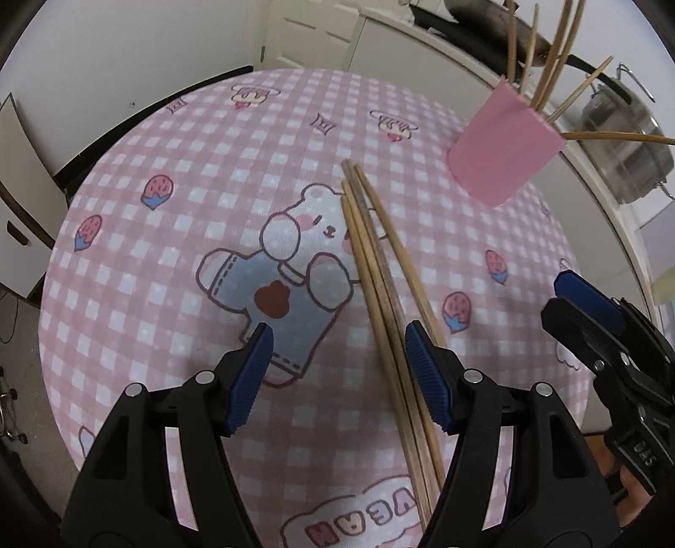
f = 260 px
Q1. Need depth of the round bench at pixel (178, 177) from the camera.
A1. Somewhere near 6.2 in.

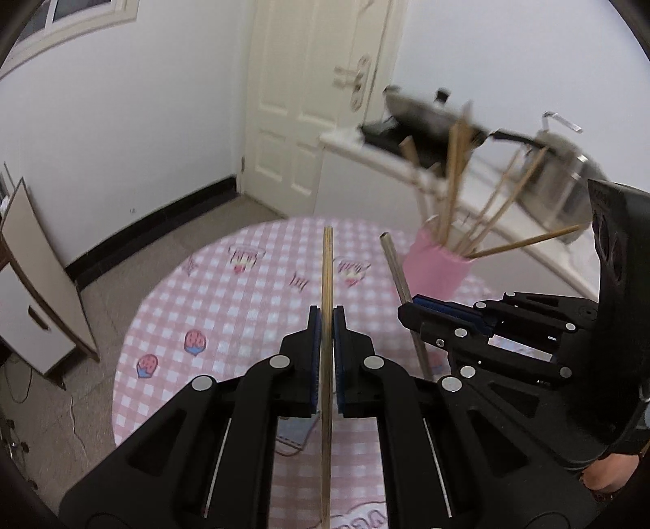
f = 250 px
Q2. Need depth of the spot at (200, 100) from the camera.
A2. Somewhere near 44.5 in.

